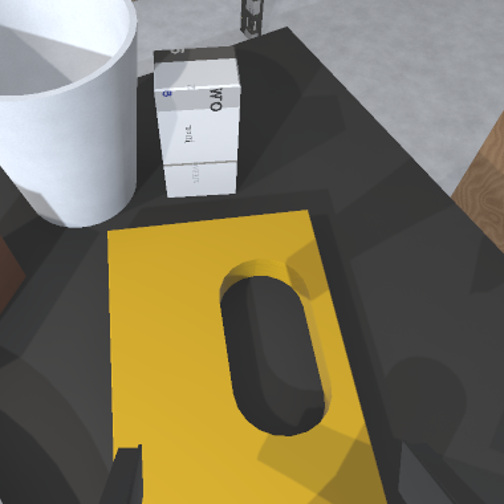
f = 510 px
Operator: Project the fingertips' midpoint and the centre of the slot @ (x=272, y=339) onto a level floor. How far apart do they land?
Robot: Roughly 6.5 centimetres.
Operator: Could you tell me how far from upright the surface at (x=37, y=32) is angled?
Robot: Roughly 8 degrees.
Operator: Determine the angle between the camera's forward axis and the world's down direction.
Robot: Roughly 34 degrees.
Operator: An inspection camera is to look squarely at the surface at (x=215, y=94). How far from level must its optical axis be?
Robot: Roughly 1 degree.
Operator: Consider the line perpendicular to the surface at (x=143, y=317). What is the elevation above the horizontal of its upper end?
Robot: Roughly 90 degrees.
